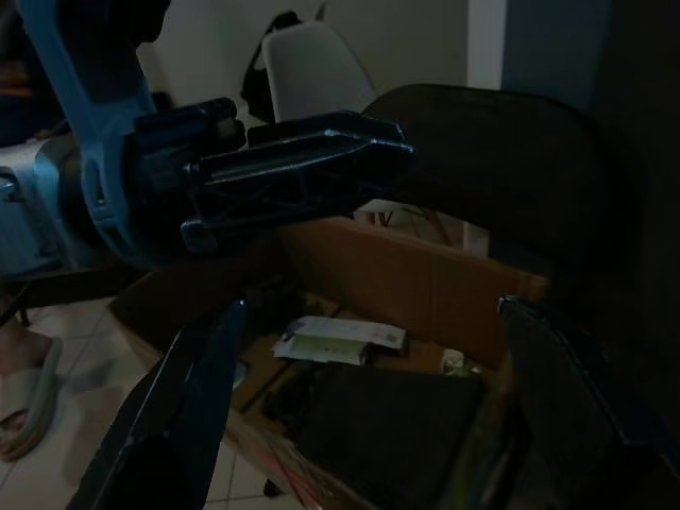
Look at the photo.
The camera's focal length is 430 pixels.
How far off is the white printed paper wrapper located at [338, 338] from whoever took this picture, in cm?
Around 58.9 cm.
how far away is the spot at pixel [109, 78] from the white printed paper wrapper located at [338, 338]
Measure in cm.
Looks like 49.7 cm.
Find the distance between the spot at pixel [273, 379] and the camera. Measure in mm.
I'd say 565 mm.
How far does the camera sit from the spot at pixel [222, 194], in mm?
It's roughly 121 mm from the lens.
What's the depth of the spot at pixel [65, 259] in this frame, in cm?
Its depth is about 15.1 cm.
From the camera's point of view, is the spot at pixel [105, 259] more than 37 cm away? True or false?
false
